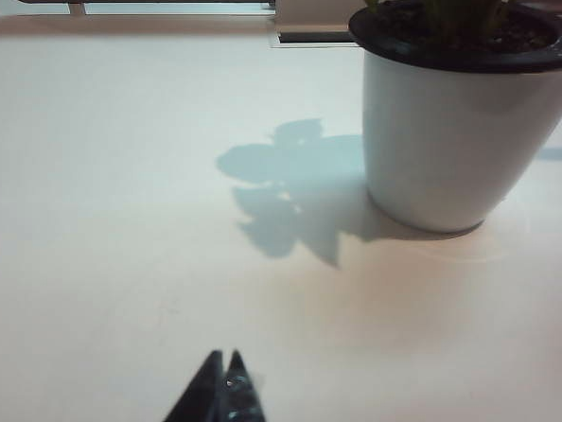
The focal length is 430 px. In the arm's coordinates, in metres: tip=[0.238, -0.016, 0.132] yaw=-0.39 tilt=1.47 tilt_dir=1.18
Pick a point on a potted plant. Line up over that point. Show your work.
Potted plant: at (462, 96)
Going straight down, the gripper lands: below the picture
Error right in the picture ≈ 0.107 m
Error up in the picture ≈ 0.156 m
Picture right, in the arm's axes = (cos(yaw), sin(yaw)) = (cos(-0.39), sin(-0.39)) = (0.925, -0.380)
Picture up, in the arm's axes = (-sin(yaw), cos(yaw)) = (0.380, 0.925)
Move = error right * picture right + error up * picture up = 0.107 * (0.925, -0.380) + 0.156 * (0.380, 0.925) = (0.158, 0.104) m
Goal = tip + move = (0.238, -0.016) + (0.158, 0.104) = (0.396, 0.088) m
Length of the move = sqrt(0.158^2 + 0.104^2) = 0.189 m
Already lined up (within 0.02 m)? 0.189 >= 0.02, so no
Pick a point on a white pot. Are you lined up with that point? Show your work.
White pot: at (453, 137)
Going straight down, the gripper lands: below the picture
Error right in the picture ≈ 0.111 m
Error up in the picture ≈ 0.162 m
Picture right, in the arm's axes = (cos(yaw), sin(yaw)) = (cos(-0.39), sin(-0.39)) = (0.925, -0.380)
Picture up, in the arm's axes = (-sin(yaw), cos(yaw)) = (0.380, 0.925)
Move = error right * picture right + error up * picture up = 0.111 * (0.925, -0.380) + 0.162 * (0.380, 0.925) = (0.164, 0.108) m
Goal = tip + move = (0.238, -0.016) + (0.164, 0.108) = (0.402, 0.092) m
Length of the move = sqrt(0.164^2 + 0.108^2) = 0.196 m
Lined up (within 0.02 m)? 0.196 >= 0.02, so no
